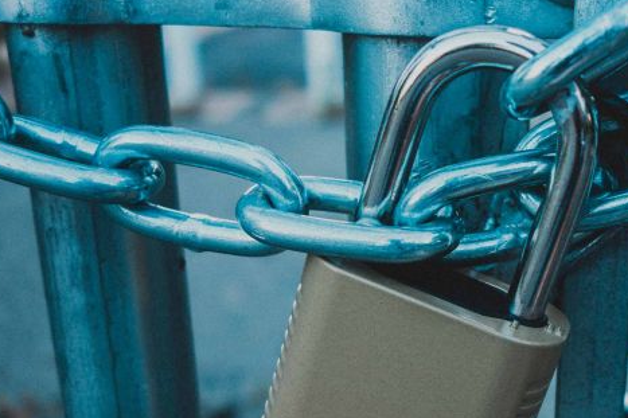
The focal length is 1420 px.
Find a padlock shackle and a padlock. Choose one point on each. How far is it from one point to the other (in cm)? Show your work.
Padlock shackle: at (562, 174), depth: about 27.2 cm
Padlock: at (428, 338), depth: about 28.5 cm
Offset across the image: about 4.1 cm
Depth offset = 28.5 - 27.2 = 1.3 cm
Straight-line distance = sqrt(offset across the image^2 + depth offset^2) = sqrt(4.1^2 + 1.3^2) = 4.3 cm
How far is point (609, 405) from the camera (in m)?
0.322
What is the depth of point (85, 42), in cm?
31.0
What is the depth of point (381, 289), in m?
0.283
